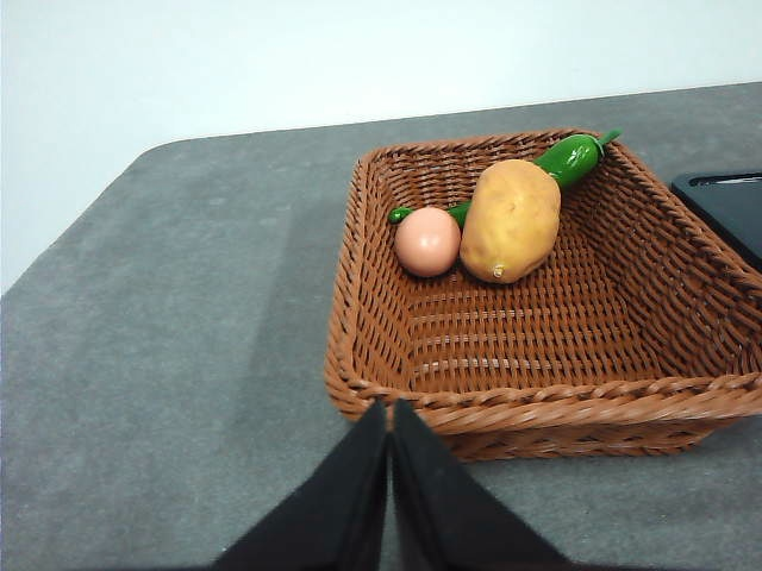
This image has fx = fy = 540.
**Question:** In the real world, how wide is the pale pinkish egg at x=428, y=242? Answer in inches. Tell me briefly.
**Answer:** 1.6 inches

**Question:** Determine whether the wicker basket at x=381, y=345 or the pale pinkish egg at x=428, y=242 is closer to the camera. Tell me briefly.
**Answer:** the wicker basket

**Question:** Compute the depth of the orange-brown potato at x=511, y=219 in camera coordinates. Answer in inches. Tell me briefly.
**Answer:** The orange-brown potato at x=511, y=219 sits about 12.2 inches away.

**Question:** I'm wondering how far the green pepper at x=570, y=158 is from the pale pinkish egg at x=428, y=242. Answer in inches. Tell me briefly.
**Answer:** roughly 5.3 inches

**Question:** Work out how far the green pepper at x=570, y=158 is from the camera's viewpoint. Answer in inches. Tell me briefly.
**Answer:** Its depth is about 15.3 inches.

